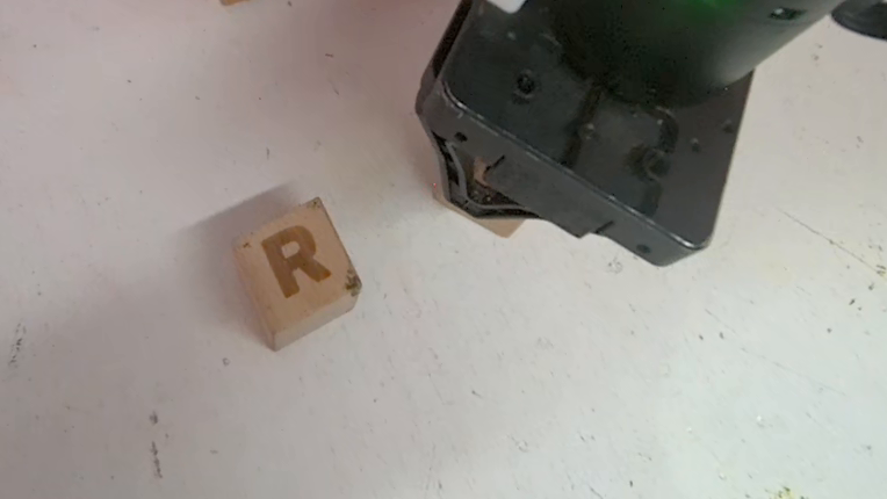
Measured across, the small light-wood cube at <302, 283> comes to 3.0 centimeters.
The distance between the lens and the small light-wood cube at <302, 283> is 22.8 centimeters.
